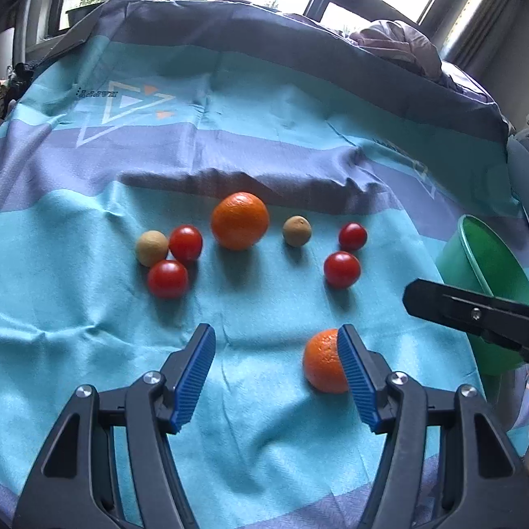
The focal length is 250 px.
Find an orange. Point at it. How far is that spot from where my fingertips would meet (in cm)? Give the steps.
Where the fingertips would meet: pixel (279, 331), depth ≈ 13.1 cm
Orange: pixel (241, 219), depth ≈ 17.4 cm
Forward = object depth - fingertip depth = 17.4 - 13.1 = 4.3 cm
Right of the fingertips ≈ -2.6 cm
Down from the fingertips ≈ -6.8 cm
Total distance = sqrt(forward^2 + right^2 + down^2) = sqrt(4.3^2 + (-2.6)^2 + (-6.8)^2) = 8.5 cm
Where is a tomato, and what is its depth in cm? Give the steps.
Position in the image: (341, 265)
Edges: (342, 251), (342, 288)
Size in the image = 288 - 251 = 37 px
Actual size ≈ 3.0 cm
Distance = focal length * actual size / size in the image = 250 * 3.0 / 37 = 20.3 cm
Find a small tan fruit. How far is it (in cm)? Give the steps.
Position in the image: (298, 232)
Edges: (292, 217), (302, 245)
Size in the image = sqrt((302 - 292)^2 + (245 - 217)^2) = 30 px
Actual size ≈ 2.6 cm
Distance = focal length * actual size / size in the image = 250 * 2.6 / 30 = 21.7 cm
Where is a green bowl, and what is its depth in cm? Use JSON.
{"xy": [481, 258], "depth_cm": 28.6}
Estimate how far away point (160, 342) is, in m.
0.143
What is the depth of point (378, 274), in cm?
23.8
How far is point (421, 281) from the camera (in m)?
0.106
